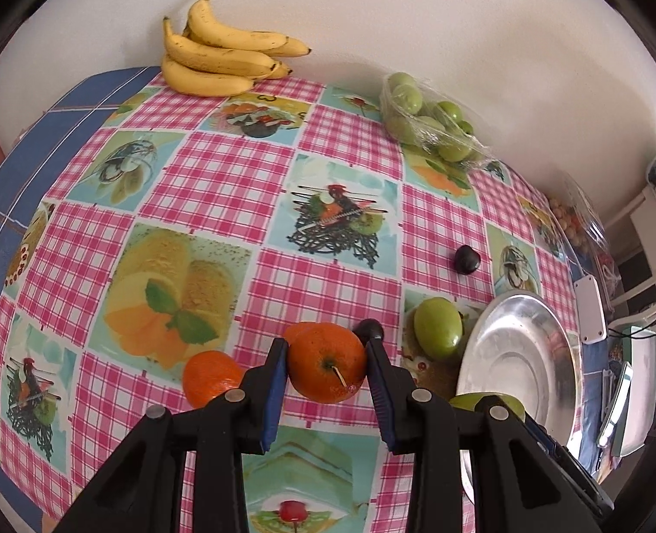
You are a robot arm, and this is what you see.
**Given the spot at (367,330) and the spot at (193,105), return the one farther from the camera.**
the spot at (193,105)

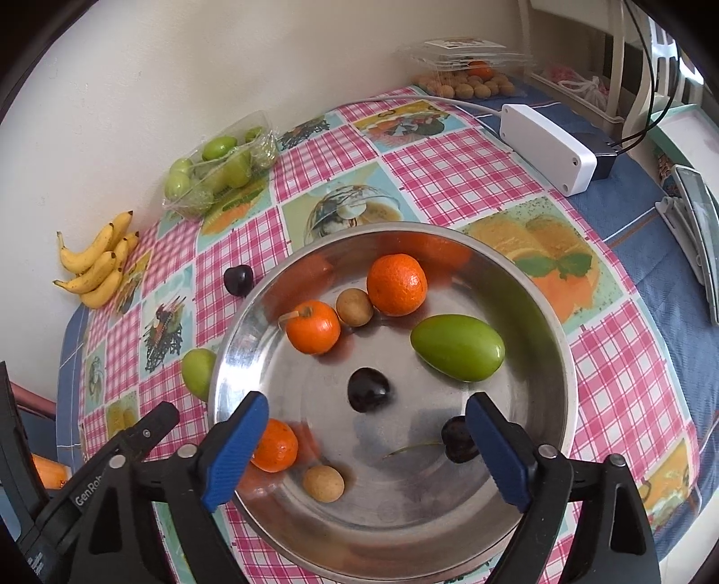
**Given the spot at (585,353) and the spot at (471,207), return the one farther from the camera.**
the spot at (471,207)

